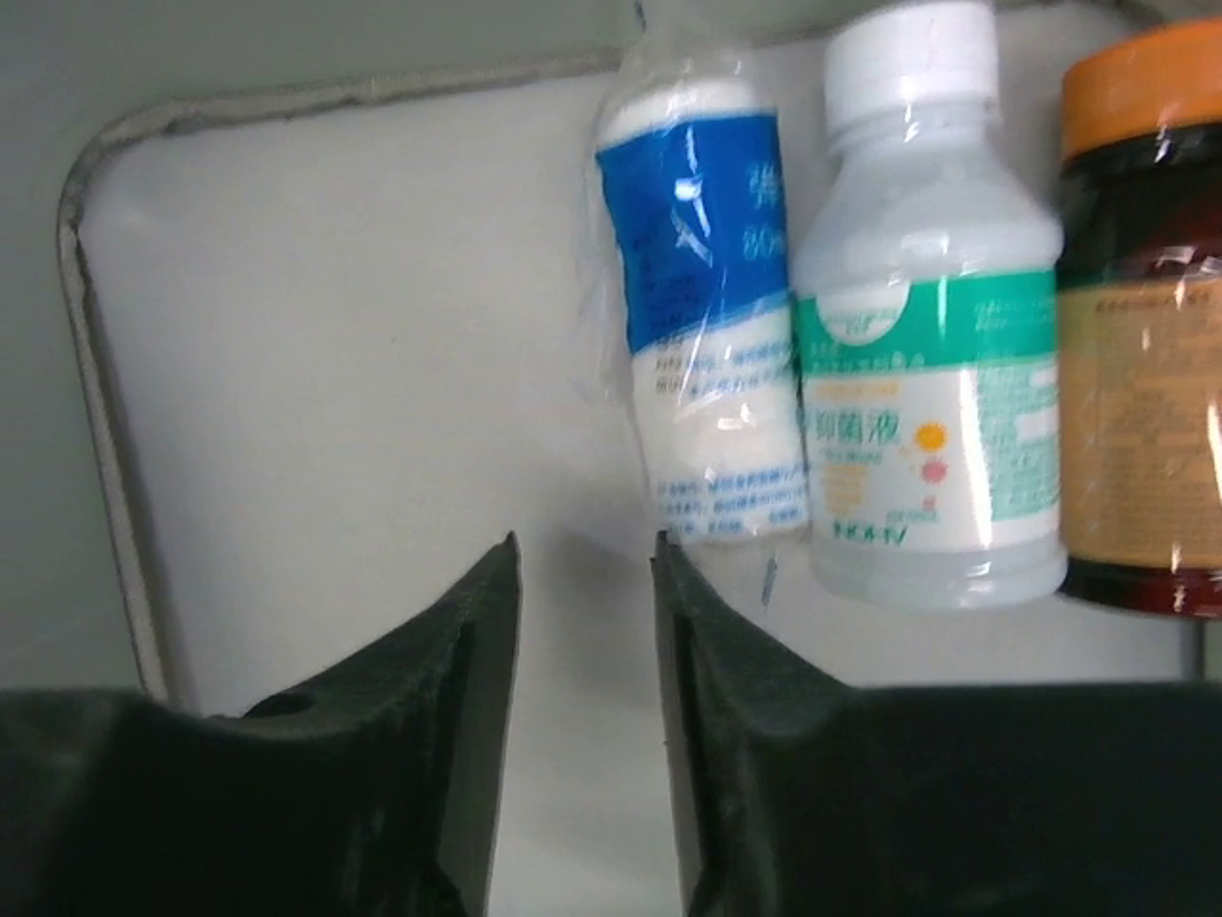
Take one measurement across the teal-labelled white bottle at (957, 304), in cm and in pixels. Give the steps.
Real size ≈ 4.1 cm
Opposite edges: (799, 306), (1053, 303)
Size in the image = √((1053 − 799)² + (306 − 303)²) = 254 px
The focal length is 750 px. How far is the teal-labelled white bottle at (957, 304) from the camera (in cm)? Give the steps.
Depth = focal length × real size / size in the image = 750 × 4.1 / 254 = 12.1 cm
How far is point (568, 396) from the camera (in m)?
0.16
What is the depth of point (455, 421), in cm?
16.1
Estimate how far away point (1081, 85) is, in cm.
12.8
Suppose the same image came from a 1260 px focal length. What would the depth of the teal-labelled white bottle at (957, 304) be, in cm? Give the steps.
Depth = focal length × real size / size in the image = 1260 × 4.1 / 254 = 20.3 cm
